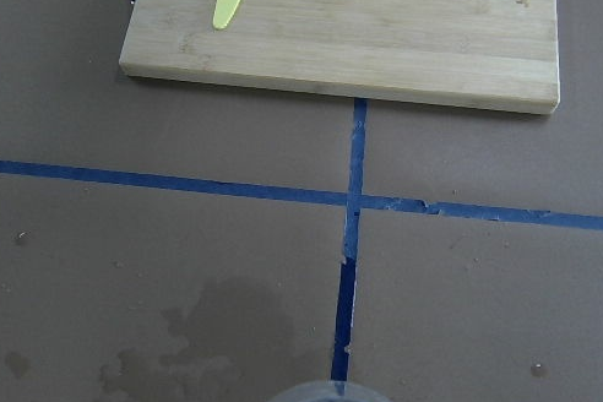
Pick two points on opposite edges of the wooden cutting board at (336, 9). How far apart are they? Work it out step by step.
Actual span ~ 33.0 cm
Endpoints: (134, 9), (555, 9)
Span in the image = 555 - 134 = 421 px
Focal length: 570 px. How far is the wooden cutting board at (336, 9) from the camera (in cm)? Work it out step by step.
Distance = focal length * actual span / span in the image = 570 * 33.0 / 421 = 44.7 cm
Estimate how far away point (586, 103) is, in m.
0.426
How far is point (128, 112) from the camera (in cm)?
43.7
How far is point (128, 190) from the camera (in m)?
0.415
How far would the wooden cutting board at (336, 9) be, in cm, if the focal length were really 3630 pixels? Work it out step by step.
Distance = focal length * actual span / span in the image = 3630 * 33.0 / 421 = 284.5 cm
